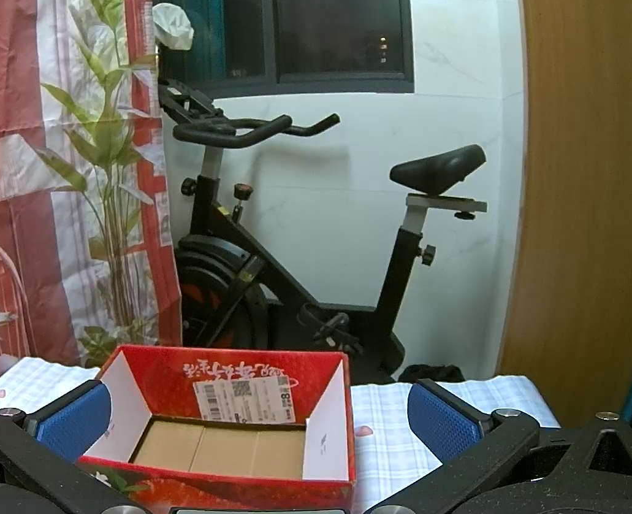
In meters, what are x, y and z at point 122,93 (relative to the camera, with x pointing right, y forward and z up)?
(-0.452, 0.981, 0.398)

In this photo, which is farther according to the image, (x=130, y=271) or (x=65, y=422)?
(x=130, y=271)

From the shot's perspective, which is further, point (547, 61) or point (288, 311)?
point (288, 311)

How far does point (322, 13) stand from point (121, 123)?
33.22 inches

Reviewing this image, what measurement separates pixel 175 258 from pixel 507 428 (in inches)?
48.57

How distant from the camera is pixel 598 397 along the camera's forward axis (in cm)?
75.2

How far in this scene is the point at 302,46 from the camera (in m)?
1.489

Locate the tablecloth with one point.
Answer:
(398, 424)

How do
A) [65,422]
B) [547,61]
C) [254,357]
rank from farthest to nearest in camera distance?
[547,61] → [254,357] → [65,422]

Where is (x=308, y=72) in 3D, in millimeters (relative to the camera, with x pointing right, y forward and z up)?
(-16, 1507, 641)

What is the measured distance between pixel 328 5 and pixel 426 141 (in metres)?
0.596

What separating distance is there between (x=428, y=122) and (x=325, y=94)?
0.334 meters

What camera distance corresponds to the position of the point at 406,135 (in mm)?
1345

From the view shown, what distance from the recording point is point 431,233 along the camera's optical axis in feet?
4.566

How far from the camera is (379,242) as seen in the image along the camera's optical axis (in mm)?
1453

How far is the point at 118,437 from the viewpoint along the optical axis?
1.650ft

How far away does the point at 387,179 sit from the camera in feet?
4.581

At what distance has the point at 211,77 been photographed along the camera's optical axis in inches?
64.74
